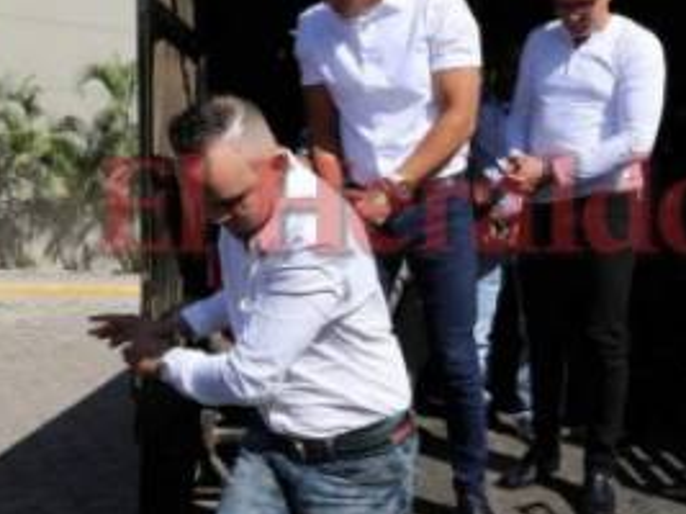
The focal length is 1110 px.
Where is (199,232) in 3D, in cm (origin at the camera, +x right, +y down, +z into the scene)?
(-49, -9, 384)

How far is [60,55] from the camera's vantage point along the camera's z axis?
2373 centimetres

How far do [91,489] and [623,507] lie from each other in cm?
444

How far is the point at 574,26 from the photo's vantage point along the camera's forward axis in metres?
3.51

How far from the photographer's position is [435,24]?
3.11m

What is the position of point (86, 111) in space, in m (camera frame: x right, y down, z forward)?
(-5.45, -3.11, 23.85)

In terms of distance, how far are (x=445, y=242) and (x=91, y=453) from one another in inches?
216

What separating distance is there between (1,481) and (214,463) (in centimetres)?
448

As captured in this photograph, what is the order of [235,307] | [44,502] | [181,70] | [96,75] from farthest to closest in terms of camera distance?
[96,75] → [44,502] → [181,70] → [235,307]

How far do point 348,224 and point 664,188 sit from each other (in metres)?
2.79

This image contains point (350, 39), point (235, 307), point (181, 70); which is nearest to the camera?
point (235, 307)

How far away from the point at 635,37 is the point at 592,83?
204mm

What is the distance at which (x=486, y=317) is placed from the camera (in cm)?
458

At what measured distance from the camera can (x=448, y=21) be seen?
3.10 meters

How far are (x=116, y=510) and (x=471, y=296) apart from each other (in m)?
3.93

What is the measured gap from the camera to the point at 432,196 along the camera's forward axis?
3.13 metres

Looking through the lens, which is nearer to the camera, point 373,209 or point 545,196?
point 373,209

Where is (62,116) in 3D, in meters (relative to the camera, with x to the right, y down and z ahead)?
(-5.85, -2.95, 23.54)

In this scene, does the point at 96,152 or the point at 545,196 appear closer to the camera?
the point at 545,196

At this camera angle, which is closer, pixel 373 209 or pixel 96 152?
pixel 373 209

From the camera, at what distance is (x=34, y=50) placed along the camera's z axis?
2367 centimetres

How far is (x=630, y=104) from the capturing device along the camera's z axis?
3442mm

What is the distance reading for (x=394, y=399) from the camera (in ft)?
8.47
